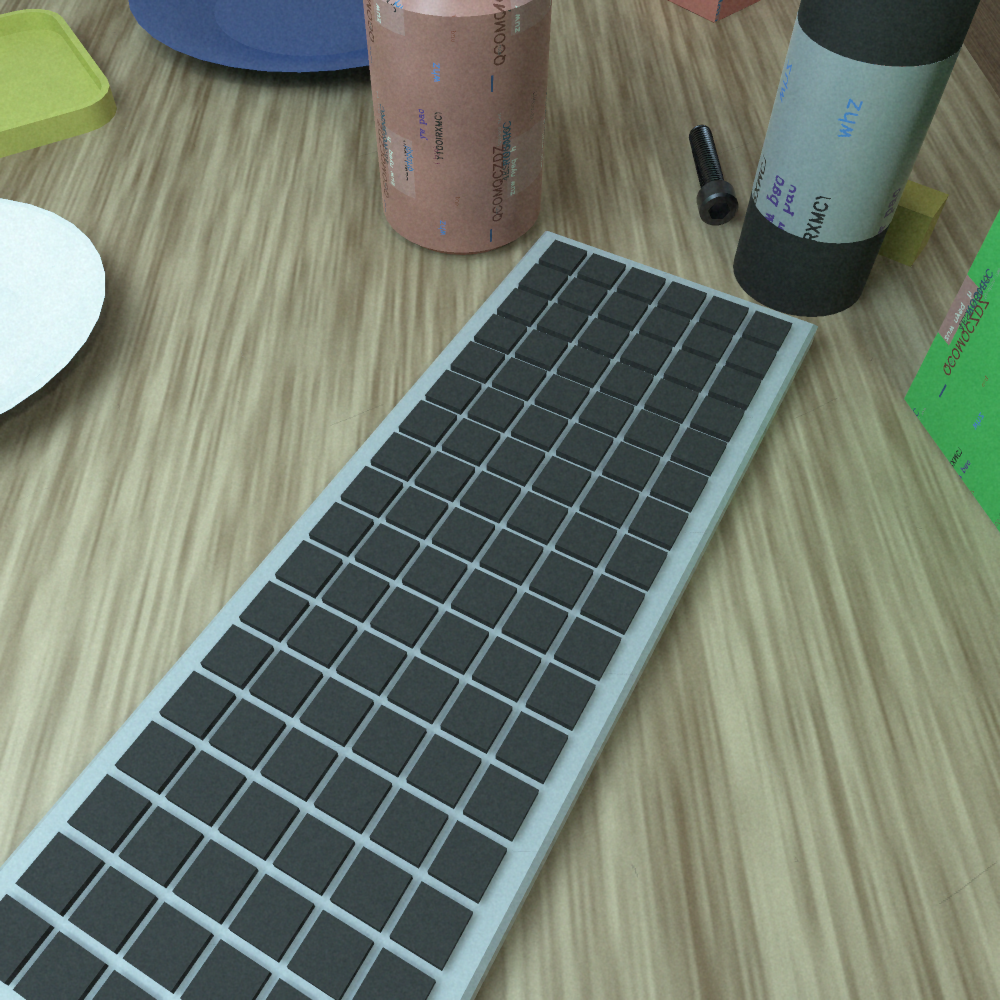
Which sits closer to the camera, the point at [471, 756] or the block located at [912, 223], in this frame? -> point at [471, 756]
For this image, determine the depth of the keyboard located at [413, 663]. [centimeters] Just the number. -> 29.8
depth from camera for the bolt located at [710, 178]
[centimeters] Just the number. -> 46.3
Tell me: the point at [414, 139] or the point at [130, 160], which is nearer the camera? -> point at [414, 139]
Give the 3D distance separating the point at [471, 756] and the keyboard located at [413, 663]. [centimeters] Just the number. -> 3.6
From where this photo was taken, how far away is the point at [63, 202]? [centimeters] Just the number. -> 46.8
